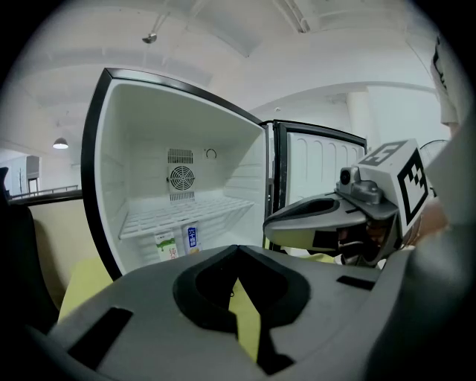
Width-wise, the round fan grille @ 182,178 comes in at 3.2 in.
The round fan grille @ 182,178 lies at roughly 14.0 in from the camera.
